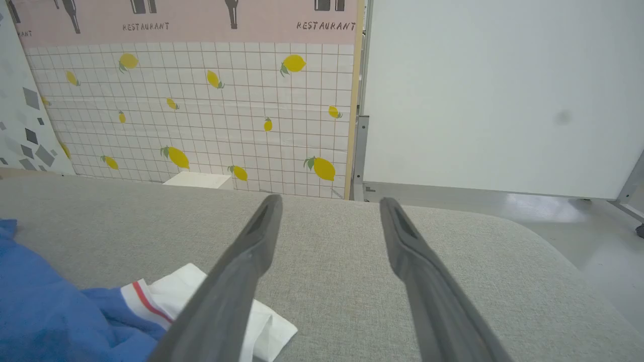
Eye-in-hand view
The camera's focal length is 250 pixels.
How much distance lies between the white panel near x=503, y=90 and the spot at pixel x=519, y=79, point to point?
Answer:
Around 0.062 meters.
How far away does the white panel near x=503, y=90 sit from the point where this was shot?
Answer:
That's 0.882 meters.
how much deeper in the frame is the spot at pixel x=584, y=16 than the spot at pixel x=539, y=348
Answer:
0.553 meters more distance.
Compare the spot at pixel x=480, y=166 with the spot at pixel x=519, y=79: which one is closer to the camera?
Answer:
I'd say the spot at pixel x=519, y=79.
When you look at this photo, can you tell me which of the two, the spot at pixel x=258, y=60 or the spot at pixel x=538, y=160, is positioned farther away from the camera that took it?
Answer:
The spot at pixel x=538, y=160 is farther.
What's the spatial distance between the spot at pixel x=538, y=160 and the spot at pixel x=539, y=348?
Answer:
About 1.059 meters.
